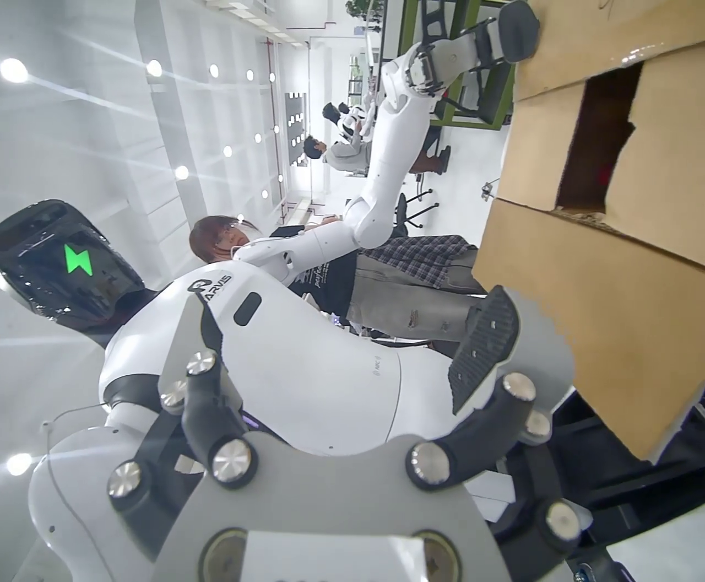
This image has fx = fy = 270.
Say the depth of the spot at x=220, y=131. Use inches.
188.2 in
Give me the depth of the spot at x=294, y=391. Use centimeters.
37.2 cm
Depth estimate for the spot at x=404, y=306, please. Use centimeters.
91.8 cm
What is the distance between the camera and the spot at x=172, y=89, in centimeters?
377.7 cm
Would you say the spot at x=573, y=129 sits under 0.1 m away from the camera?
No
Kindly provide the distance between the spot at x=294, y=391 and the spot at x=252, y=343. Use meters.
0.091 m
